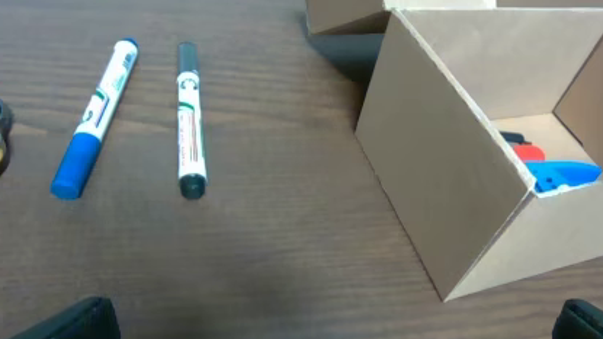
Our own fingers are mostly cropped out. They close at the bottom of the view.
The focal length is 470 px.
Gripper tips nearest to the box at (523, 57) or the marker at (85, 147)?
[A] the box
[B] the marker
-> B
